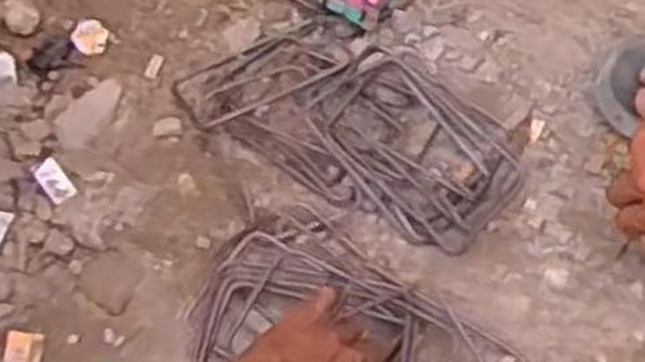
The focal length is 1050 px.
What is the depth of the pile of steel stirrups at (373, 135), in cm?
88.4
